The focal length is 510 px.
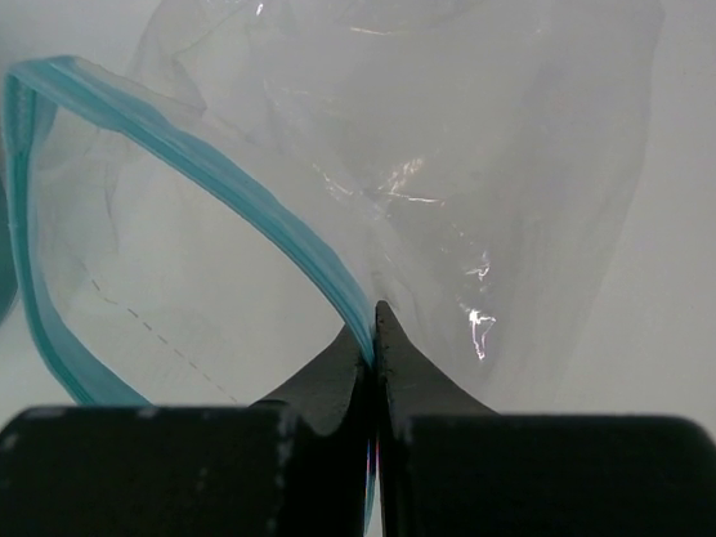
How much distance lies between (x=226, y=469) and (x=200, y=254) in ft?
1.079

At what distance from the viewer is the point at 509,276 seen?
0.340 meters

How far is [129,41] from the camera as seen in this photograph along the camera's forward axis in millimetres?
375

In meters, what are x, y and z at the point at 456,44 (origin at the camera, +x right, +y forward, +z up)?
(0.072, 0.364, 0.165)

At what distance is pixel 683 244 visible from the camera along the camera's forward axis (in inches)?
12.72

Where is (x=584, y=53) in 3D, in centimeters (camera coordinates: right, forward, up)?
(16.6, 36.1, 15.9)

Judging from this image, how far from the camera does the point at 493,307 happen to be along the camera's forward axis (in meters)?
0.336

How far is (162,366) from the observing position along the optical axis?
33.6cm

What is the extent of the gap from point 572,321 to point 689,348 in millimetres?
73

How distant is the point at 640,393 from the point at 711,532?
31.5cm

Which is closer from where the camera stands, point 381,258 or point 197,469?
point 197,469

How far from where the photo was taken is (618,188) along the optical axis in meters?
0.338

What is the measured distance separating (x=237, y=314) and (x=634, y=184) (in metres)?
0.284

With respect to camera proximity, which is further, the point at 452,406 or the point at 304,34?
the point at 304,34

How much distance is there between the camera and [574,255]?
333mm

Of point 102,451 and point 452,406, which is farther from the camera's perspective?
point 452,406

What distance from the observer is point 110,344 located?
34.2cm
